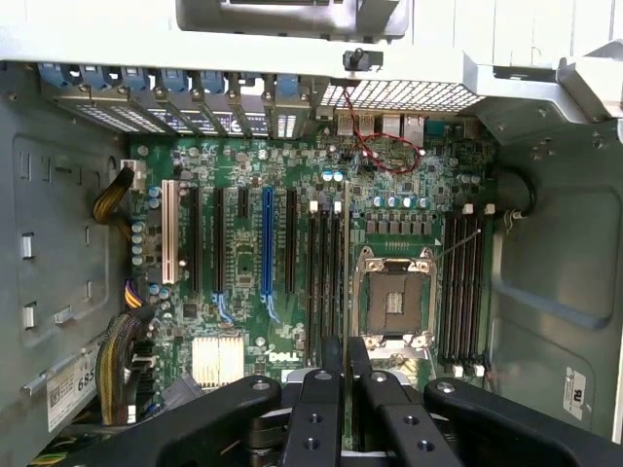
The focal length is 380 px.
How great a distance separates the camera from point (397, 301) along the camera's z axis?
1.150 ft

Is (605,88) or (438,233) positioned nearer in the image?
(605,88)

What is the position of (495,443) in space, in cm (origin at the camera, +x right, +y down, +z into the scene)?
(4.4, 4.8, 8.9)

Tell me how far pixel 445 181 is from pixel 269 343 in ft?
0.709

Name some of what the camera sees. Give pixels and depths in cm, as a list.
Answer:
- Dell-marked motherboard [281, 359]: 34.5 cm

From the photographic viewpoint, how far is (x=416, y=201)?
34.5cm

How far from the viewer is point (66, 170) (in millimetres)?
241

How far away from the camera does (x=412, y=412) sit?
0.285ft

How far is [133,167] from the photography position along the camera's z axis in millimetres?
304

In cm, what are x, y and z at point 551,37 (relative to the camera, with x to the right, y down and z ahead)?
(23.2, -19.3, 36.5)

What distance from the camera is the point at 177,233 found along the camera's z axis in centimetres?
32.7

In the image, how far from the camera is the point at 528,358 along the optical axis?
311 millimetres

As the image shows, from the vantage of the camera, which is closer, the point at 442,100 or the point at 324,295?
the point at 442,100

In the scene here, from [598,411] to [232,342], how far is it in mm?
272

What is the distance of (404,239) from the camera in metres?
0.347

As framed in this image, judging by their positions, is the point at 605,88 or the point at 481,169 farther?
the point at 481,169

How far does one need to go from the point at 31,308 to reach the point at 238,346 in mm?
170

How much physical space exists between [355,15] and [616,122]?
0.229 meters
